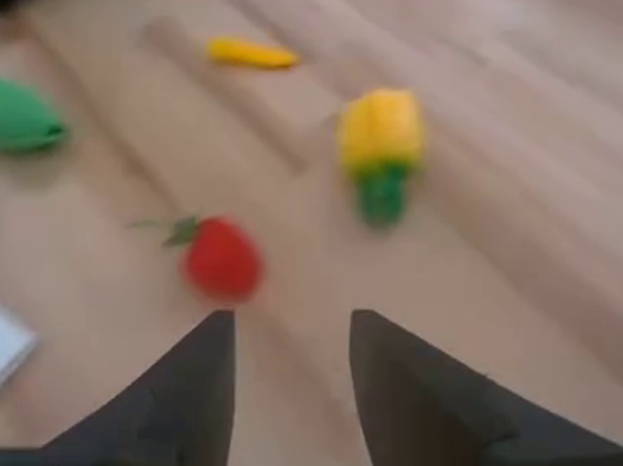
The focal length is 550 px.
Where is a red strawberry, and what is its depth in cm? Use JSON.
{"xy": [224, 270], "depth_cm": 28.5}
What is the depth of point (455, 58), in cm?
38.1
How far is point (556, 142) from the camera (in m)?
0.332
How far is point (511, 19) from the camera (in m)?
0.395
